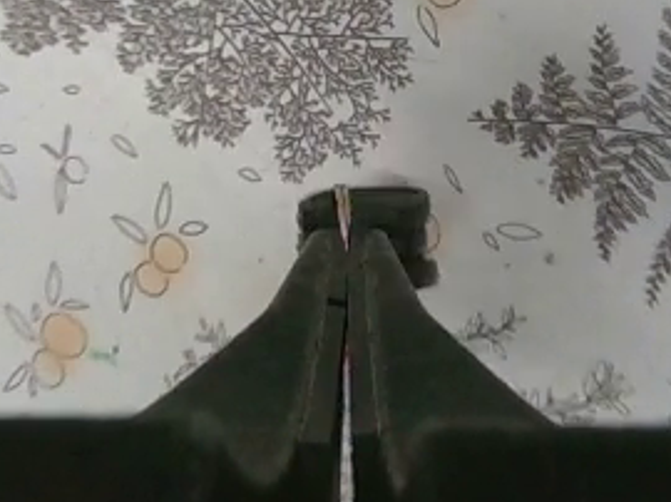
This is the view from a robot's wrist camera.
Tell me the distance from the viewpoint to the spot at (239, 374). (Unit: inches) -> 3.6 in
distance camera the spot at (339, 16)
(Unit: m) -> 0.212 m
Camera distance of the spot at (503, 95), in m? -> 0.204 m
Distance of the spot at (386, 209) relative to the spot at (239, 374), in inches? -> 4.8 in
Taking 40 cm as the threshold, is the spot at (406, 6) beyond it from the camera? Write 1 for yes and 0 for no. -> 0
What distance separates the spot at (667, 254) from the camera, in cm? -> 20.0 cm
